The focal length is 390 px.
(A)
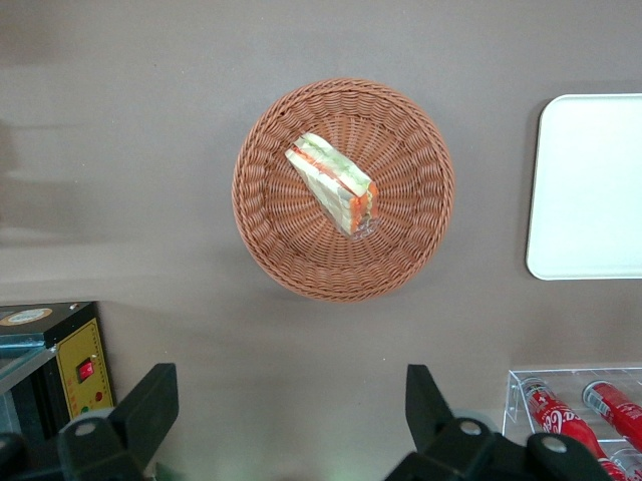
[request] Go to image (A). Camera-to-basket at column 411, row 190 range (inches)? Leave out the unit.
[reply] 21.8
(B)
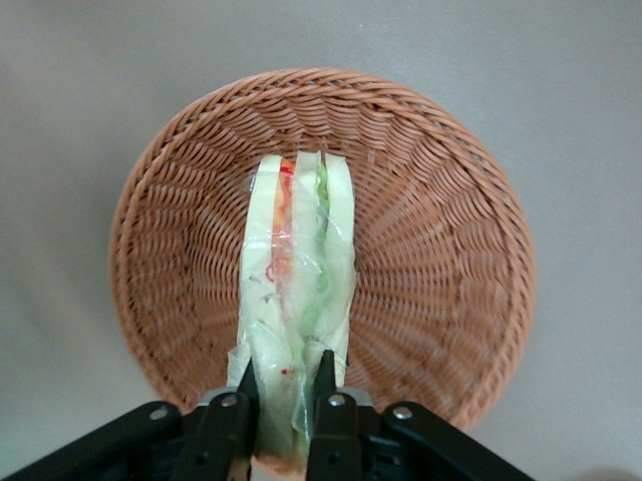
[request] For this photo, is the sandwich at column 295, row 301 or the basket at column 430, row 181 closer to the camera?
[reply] sandwich
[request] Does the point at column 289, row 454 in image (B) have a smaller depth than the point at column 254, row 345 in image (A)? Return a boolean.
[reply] True
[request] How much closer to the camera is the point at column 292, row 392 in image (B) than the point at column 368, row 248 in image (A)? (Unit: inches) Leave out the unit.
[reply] 17.2
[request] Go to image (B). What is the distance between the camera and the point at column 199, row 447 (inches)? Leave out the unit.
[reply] 3.5
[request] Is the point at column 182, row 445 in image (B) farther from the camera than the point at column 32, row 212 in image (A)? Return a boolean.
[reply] False
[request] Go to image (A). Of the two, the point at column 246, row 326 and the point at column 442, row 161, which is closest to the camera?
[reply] point at column 442, row 161
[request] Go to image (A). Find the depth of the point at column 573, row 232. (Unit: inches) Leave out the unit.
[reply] 22.7
